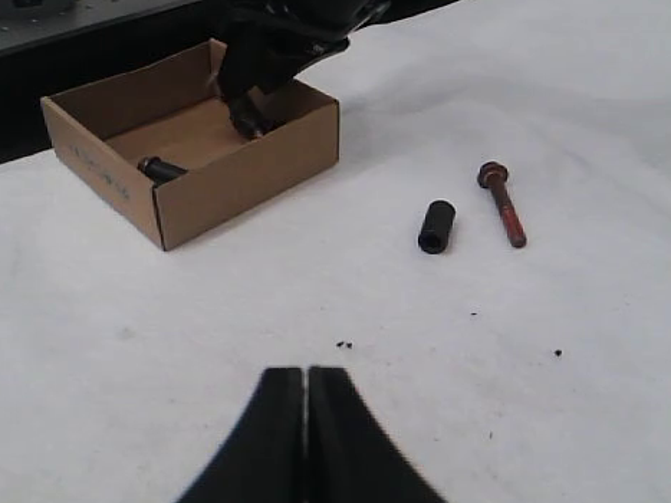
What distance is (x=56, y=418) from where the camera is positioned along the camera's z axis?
13.11 inches

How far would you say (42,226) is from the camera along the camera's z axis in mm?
447

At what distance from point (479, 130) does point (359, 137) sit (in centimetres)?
8.9

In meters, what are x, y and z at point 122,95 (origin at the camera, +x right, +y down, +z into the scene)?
(-0.159, -0.116, 0.519)

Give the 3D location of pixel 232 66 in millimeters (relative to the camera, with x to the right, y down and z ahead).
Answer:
(-67, -120, 455)

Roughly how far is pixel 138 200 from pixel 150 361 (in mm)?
107

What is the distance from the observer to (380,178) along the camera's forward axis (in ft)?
1.593

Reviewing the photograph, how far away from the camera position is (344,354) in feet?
1.193

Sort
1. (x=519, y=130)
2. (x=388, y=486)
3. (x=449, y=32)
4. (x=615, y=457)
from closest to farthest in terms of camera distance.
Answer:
(x=388, y=486) < (x=615, y=457) < (x=519, y=130) < (x=449, y=32)

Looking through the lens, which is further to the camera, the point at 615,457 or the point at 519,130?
the point at 519,130

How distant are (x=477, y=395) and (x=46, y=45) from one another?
0.421 metres

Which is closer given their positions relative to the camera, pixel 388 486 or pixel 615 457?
pixel 388 486

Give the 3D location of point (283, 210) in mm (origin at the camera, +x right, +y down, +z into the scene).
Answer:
(-34, -27, 458)

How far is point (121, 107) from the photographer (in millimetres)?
523

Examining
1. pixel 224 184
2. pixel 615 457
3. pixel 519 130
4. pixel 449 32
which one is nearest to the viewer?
pixel 615 457

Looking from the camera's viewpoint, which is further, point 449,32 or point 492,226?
point 449,32

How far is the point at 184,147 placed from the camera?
1.704 ft

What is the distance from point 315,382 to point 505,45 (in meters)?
0.597

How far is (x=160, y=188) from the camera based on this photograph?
15.62 inches

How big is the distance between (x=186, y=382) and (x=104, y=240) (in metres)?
0.132

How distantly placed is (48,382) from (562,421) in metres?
0.246

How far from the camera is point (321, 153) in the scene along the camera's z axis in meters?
0.482

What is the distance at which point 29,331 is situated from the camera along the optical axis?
377 millimetres
